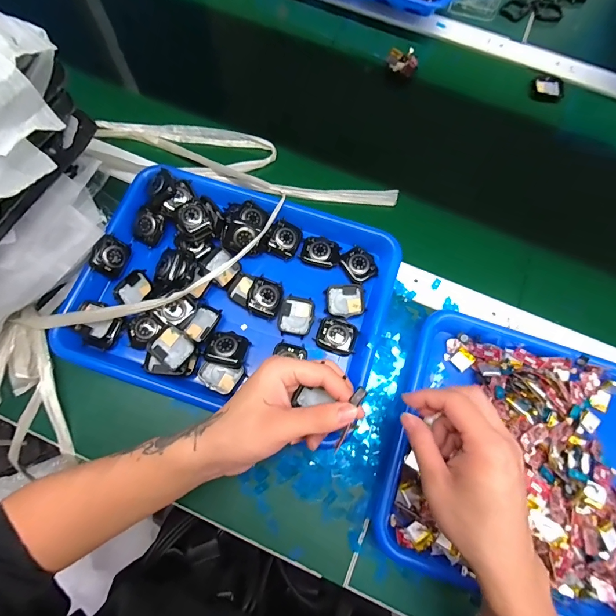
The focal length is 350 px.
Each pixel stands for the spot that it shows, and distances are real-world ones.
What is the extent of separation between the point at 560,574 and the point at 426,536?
0.119 m

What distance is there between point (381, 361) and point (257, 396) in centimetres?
17.7

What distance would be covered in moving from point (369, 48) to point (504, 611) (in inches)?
26.97

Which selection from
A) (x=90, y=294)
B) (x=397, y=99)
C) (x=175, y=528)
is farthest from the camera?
(x=397, y=99)

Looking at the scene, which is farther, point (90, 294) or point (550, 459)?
point (90, 294)

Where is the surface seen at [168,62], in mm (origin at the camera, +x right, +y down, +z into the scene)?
(-399, -703, 990)

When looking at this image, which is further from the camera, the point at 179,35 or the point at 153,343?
the point at 179,35

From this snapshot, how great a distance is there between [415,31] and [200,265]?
516 millimetres

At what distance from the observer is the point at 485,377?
14.52 inches

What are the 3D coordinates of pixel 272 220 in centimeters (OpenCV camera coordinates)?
(-4.0, -10.1, 39.8)

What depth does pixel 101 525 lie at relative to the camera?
29.6cm

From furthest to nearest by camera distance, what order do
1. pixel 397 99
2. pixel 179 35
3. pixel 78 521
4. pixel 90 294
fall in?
1. pixel 179 35
2. pixel 397 99
3. pixel 90 294
4. pixel 78 521

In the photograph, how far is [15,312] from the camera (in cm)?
37.4

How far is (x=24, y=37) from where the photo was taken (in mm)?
251

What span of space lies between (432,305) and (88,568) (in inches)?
34.48

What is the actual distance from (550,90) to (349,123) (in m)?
0.295

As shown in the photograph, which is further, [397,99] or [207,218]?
[397,99]

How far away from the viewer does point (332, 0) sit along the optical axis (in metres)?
0.560

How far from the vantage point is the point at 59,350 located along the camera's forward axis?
36.9 centimetres

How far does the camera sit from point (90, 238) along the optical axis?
1.224 ft

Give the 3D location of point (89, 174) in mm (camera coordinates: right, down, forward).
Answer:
(-224, -137, 355)

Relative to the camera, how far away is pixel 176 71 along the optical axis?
102.2 centimetres

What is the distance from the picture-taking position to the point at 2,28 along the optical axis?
0.802 feet
